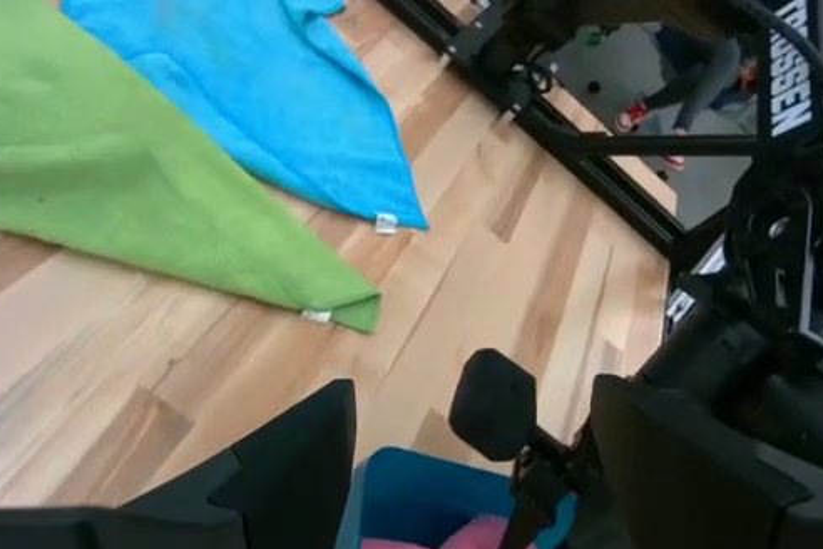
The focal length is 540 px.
tool-frame up/down offset to the white label at 790,69 ... 77 mm up
fingertips to the green towel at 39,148 ... 350 mm
end effector lateral offset to the white label at 790,69 ... 187 mm right
the white label at 790,69 along-axis distance ahead of gripper ... 218 mm
